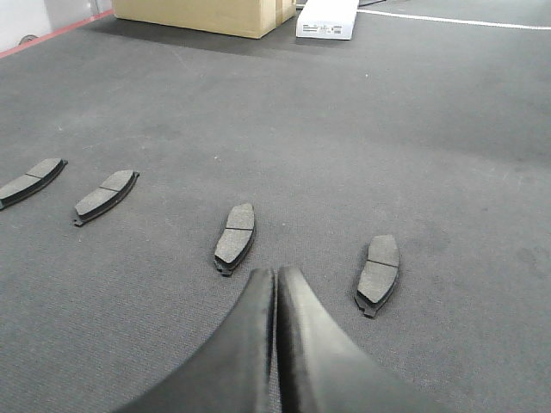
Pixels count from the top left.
Input: Find the depth of pixel (148, 252).
Output: 48.5 centimeters
Input: Can you measure pixel (48, 377) to pixel (486, 169)?
Output: 59.2 centimeters
Input: Distance of pixel (325, 76) from the lens?
Output: 89.8 centimeters
Input: What is the distance between the camera and pixel (324, 239)?
Output: 50.0 centimeters
